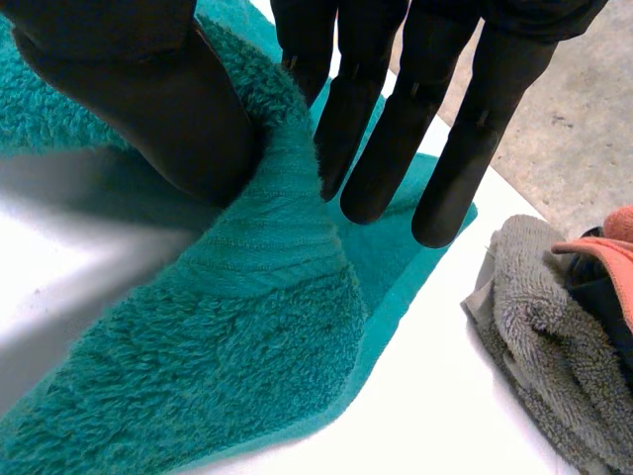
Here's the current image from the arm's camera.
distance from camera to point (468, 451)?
Estimated at 19.3 cm.

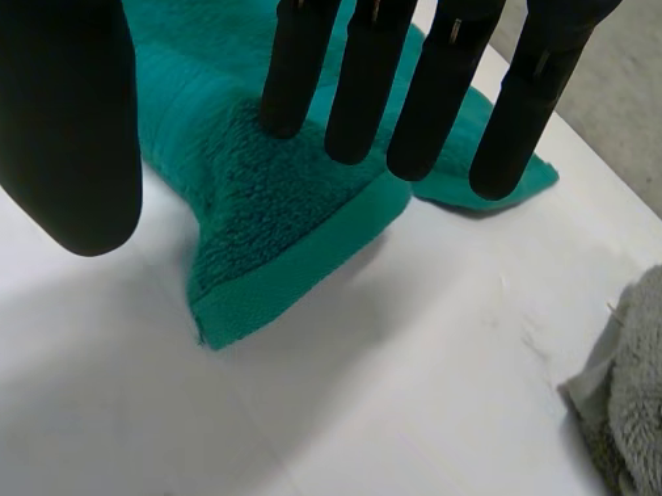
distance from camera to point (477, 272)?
Estimated at 27.1 cm.

